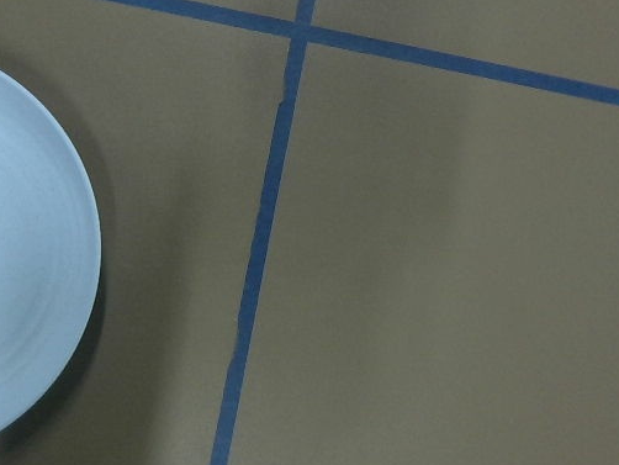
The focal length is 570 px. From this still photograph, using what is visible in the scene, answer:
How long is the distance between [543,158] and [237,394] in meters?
0.24

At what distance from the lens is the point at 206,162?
1.114 ft

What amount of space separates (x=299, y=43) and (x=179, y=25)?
73 millimetres

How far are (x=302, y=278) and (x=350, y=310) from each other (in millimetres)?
35

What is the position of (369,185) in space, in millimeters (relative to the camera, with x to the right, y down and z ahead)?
(36, -29, 350)

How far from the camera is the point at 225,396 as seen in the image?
13.22 inches

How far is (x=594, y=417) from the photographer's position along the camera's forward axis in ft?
1.18

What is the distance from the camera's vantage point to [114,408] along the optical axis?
0.33 meters

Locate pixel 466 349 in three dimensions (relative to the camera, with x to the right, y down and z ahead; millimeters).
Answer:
(96, 72, 353)

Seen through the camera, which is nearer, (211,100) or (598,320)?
(211,100)

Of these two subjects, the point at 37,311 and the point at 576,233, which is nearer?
the point at 37,311

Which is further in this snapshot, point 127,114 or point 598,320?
point 598,320

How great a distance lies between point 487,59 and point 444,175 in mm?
78

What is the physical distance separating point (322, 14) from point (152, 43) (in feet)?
0.34

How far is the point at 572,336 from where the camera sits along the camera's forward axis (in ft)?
1.18

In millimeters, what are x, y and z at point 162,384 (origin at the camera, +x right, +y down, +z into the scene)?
(-87, 89, 332)

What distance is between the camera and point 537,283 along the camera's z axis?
0.36m

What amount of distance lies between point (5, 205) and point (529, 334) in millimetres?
323

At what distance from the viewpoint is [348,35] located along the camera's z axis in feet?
1.16

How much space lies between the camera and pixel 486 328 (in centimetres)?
35.5

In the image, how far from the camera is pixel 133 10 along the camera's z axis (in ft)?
1.11
